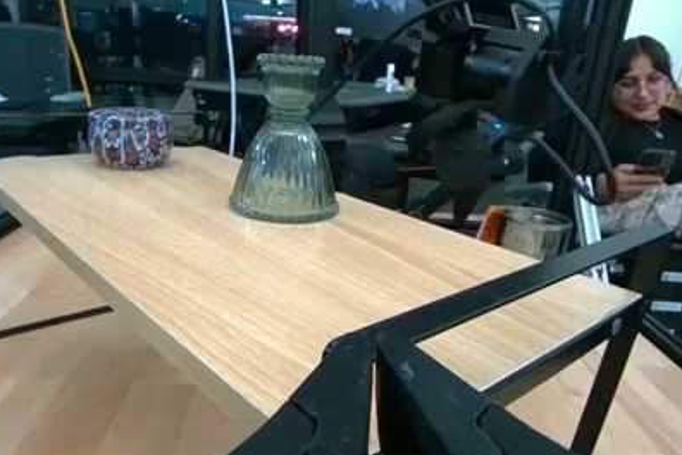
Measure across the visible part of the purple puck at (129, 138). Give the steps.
Real span ≈ 6.5 cm
Endpoints: (86, 138), (173, 138)
Apparent span = 173 − 86 = 87 px
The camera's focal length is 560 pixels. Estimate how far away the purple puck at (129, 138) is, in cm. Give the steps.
Depth = focal length × real span ÷ apparent span = 560 × 6.5 ÷ 87 = 41.8 cm
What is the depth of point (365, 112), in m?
1.247
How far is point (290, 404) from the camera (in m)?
0.074
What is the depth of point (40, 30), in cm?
303.6
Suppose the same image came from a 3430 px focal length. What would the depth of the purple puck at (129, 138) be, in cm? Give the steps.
Depth = focal length × real span ÷ apparent span = 3430 × 6.5 ÷ 87 = 256.3 cm
